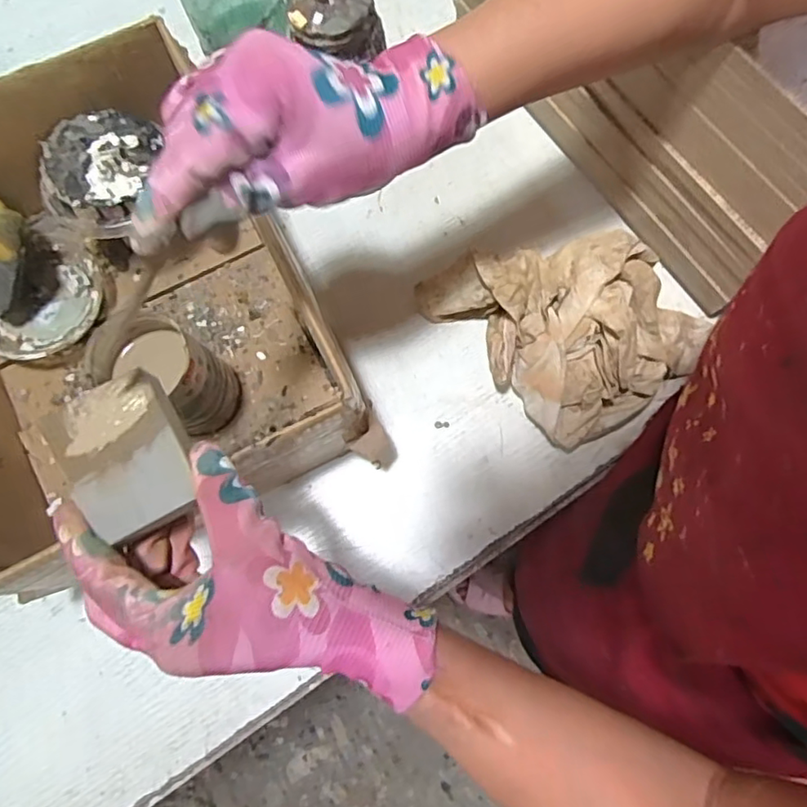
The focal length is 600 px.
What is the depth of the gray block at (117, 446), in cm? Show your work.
Edge pixels: (87, 390), (159, 528)
Actual span ≈ 7.2 cm
Span in the image = sqrt((159 - 87)^2 + (528 - 390)^2) = 156 px
Distance = focal length * actual span / span in the image = 600 * 7.2 / 156 = 27.7 cm
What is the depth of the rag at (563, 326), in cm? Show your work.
Edge pixels: (471, 252), (636, 416)
Actual span ≈ 17.5 cm
Span in the image = sqrt((636 - 471)^2 + (416 - 252)^2) = 233 px
Distance = focal length * actual span / span in the image = 600 * 17.5 / 233 = 45.1 cm
